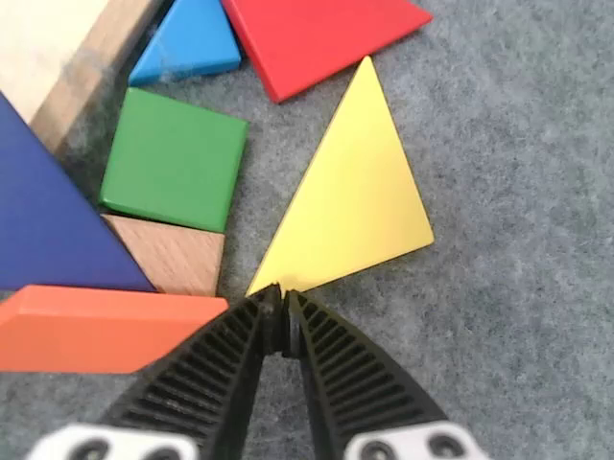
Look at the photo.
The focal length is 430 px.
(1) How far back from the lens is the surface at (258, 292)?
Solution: The camera is 4.7 inches from the surface at (258, 292).
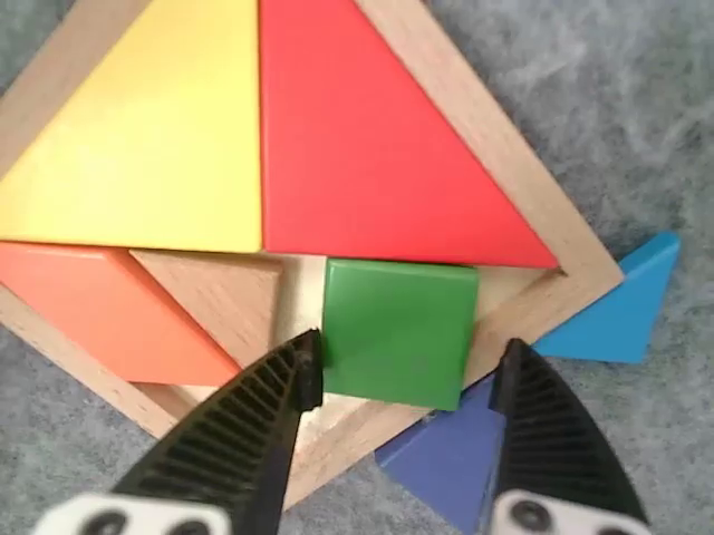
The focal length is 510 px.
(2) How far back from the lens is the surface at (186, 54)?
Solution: The camera is 3.9 inches from the surface at (186, 54).
